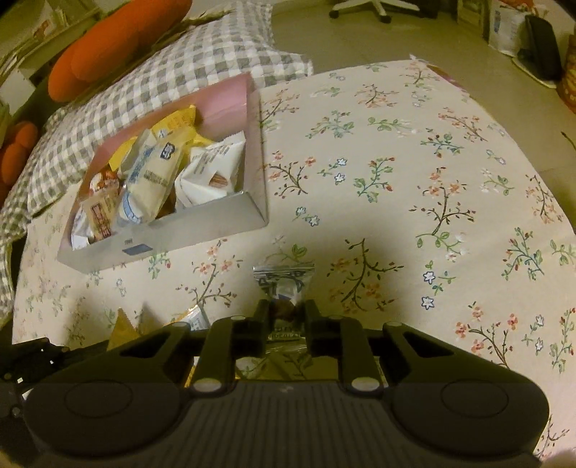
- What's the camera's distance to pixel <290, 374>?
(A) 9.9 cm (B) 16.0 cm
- B
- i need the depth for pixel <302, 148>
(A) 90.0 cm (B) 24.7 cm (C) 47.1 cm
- B
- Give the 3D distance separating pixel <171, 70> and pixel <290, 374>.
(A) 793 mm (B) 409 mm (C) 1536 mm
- B
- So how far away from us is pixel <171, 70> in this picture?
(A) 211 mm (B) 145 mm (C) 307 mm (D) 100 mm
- C
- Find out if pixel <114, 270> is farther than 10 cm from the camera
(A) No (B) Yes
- B
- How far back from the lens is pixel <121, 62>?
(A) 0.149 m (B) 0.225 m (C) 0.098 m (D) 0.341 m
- D
